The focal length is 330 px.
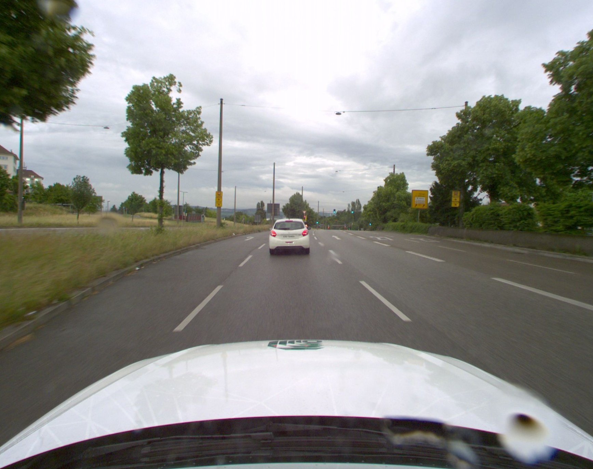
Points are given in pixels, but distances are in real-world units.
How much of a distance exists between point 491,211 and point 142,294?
21.2m

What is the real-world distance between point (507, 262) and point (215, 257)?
10.6 meters

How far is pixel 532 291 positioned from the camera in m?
6.84

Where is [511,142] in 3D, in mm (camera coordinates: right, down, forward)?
(15026, -6387, 23203)

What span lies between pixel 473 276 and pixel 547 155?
471 inches

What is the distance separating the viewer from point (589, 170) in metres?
18.2

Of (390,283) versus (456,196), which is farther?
(456,196)

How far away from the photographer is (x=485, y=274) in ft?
29.1

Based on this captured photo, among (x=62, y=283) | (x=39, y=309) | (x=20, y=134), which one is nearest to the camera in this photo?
(x=39, y=309)

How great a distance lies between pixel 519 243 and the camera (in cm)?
1795

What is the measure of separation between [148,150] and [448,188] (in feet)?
81.6

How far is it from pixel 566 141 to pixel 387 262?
1239 cm

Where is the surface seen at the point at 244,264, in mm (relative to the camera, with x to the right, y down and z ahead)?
(-1731, 943, 10938)

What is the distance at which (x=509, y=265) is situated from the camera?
1103 centimetres

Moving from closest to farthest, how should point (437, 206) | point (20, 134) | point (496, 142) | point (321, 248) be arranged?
1. point (20, 134)
2. point (321, 248)
3. point (496, 142)
4. point (437, 206)

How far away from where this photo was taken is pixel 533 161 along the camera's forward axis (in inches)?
661

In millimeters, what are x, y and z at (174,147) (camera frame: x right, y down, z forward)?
(-6363, -4469, 16858)

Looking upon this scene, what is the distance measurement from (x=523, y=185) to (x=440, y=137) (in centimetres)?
687

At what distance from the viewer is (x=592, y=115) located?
50.9 ft

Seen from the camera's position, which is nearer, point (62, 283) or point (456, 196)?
point (62, 283)

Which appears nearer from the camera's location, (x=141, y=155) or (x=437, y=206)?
(x=141, y=155)

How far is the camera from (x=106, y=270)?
8.41 m

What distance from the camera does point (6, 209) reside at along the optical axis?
2466 inches
